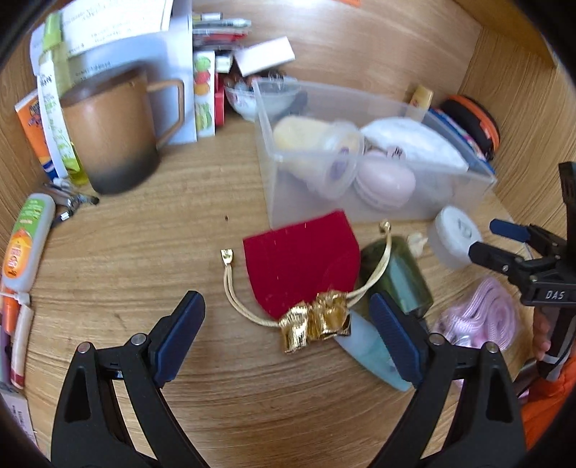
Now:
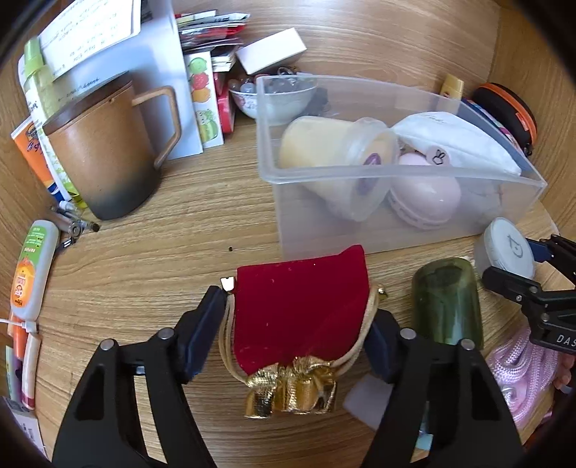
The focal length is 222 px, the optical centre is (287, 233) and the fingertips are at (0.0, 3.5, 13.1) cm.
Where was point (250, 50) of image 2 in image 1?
[246, 53]
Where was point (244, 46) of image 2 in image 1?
[242, 49]
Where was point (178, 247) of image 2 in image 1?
[179, 217]
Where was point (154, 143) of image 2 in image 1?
[157, 128]
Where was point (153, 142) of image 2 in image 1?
[156, 127]
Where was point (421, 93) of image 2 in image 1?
[391, 102]
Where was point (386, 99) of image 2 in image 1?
[359, 105]
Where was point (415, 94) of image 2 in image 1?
[386, 103]
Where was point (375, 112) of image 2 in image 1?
[348, 116]
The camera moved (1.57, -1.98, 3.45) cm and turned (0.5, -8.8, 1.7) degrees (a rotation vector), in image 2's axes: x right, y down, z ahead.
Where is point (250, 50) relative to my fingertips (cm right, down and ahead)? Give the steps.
Same point in image 1: (246, 53)
Lens distortion: too large to triangulate
Estimated depth ≈ 17.4 cm
Right of the camera ≈ -4.0 cm
Down from the camera ≈ -19.5 cm
Offset = (right, down, depth) - fingertips = (-4.0, -19.5, 17.4) - (0.0, 3.5, 13.1) = (-4.0, -23.0, 4.3) cm
Is that point where the fingertips would close? no
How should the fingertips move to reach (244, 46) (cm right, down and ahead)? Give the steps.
Same point in image 1: (242, 49)
Lens distortion: too large to triangulate
Estimated depth ≈ 17.3 cm
Right of the camera ≈ -4.7 cm
Down from the camera ≈ -20.2 cm
Offset = (right, down, depth) - fingertips = (-4.7, -20.2, 17.3) - (0.0, 3.5, 13.1) = (-4.7, -23.7, 4.2) cm
Is that point where the fingertips would close? no
